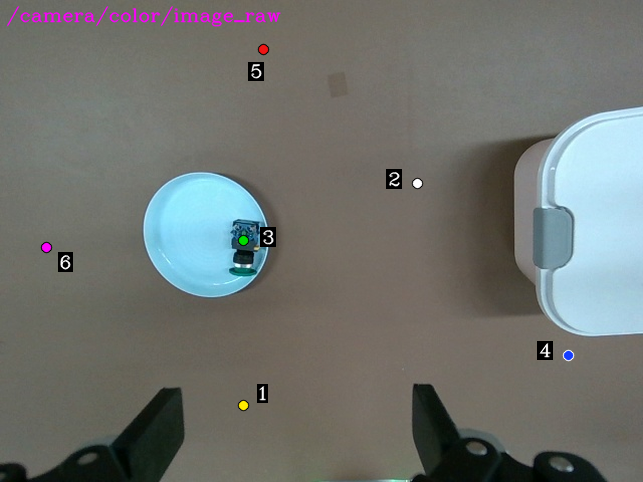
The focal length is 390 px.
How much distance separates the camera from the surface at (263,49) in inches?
approx. 20.4 inches

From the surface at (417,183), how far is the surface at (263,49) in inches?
approx. 10.9 inches

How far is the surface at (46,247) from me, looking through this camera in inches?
approx. 23.8 inches

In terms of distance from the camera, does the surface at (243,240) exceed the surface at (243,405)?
no

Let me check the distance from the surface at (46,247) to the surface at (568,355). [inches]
approx. 32.5 inches

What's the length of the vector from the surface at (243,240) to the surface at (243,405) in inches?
approx. 11.4 inches

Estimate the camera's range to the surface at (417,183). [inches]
approx. 21.5 inches

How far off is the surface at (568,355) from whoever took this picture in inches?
approx. 23.2 inches

